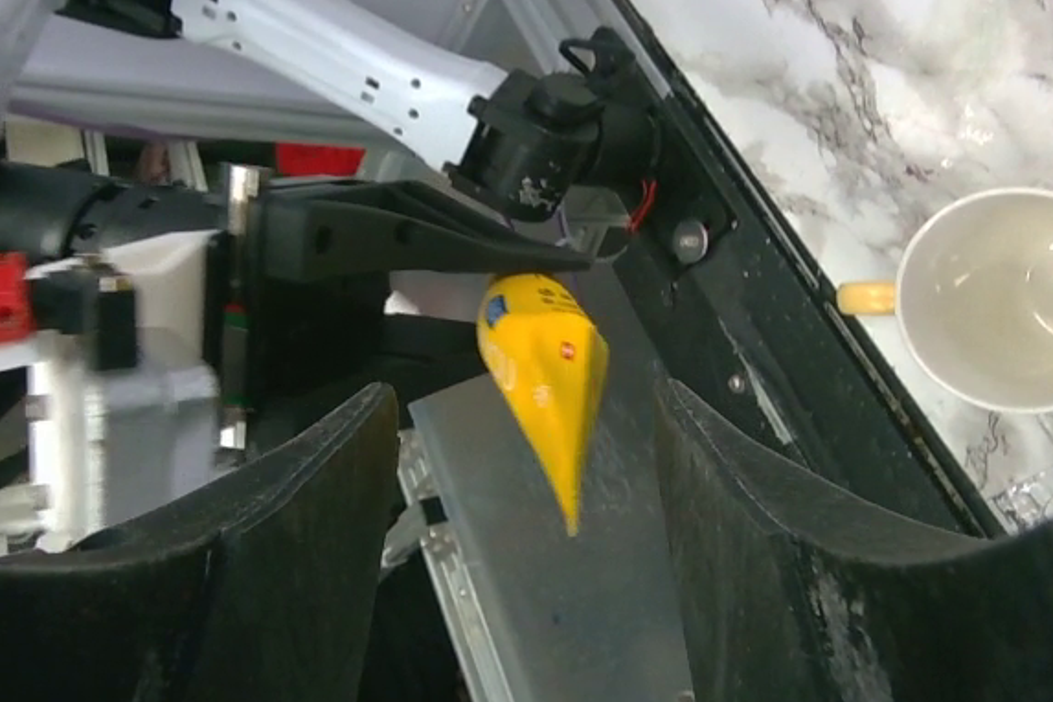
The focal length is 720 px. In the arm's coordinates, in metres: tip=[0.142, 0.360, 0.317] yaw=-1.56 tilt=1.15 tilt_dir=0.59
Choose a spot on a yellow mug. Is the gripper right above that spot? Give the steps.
Yellow mug: at (1026, 300)
Where the gripper would land: (1040, 328)
Gap right in the picture ≈ -0.006 m
Gap up in the picture ≈ 0.013 m
Picture right, in the arm's axes = (cos(yaw), sin(yaw)) = (cos(-1.56), sin(-1.56)) = (0.011, -1.000)
Picture up, in the arm's axes = (-sin(yaw), cos(yaw)) = (1.000, 0.011)
Move = gap right × picture right + gap up × picture up = -0.006 × (0.011, -1.000) + 0.013 × (1.000, 0.011) = (0.013, 0.006) m
New position = tip + move = (0.142, 0.360) + (0.013, 0.006) = (0.155, 0.366) m
Distance to move = √(0.013² + 0.006²) = 0.014 m
Lined up (within 0.02 m)? 0.014 < 0.02, so yes
